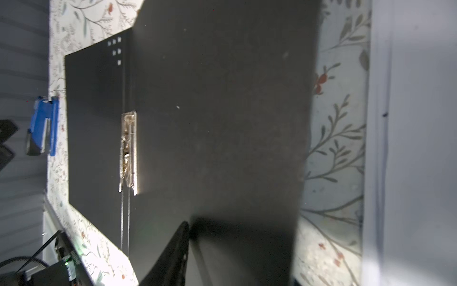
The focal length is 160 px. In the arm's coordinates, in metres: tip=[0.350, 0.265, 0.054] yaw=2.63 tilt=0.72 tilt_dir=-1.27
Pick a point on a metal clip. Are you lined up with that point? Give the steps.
Metal clip: at (127, 159)
Going straight down, the gripper lands at: (247, 205)
Error right in the image ≈ -0.165 m
Error up in the image ≈ 0.028 m
Image right, in the arm's axes = (cos(yaw), sin(yaw)) = (cos(2.63), sin(2.63)) = (-0.872, 0.490)
Image up, in the arm's axes = (-sin(yaw), cos(yaw)) = (-0.490, -0.872)
Move = error right × image right + error up × image up = -0.165 × (-0.872, 0.490) + 0.028 × (-0.490, -0.872) = (0.130, -0.105) m
Target = tip + move = (0.350, 0.265) + (0.130, -0.105) = (0.480, 0.160) m
Length of the move = √(0.130² + (-0.105)²) = 0.167 m
Lined up (within 0.02 m)? 0.167 ≥ 0.02, so no
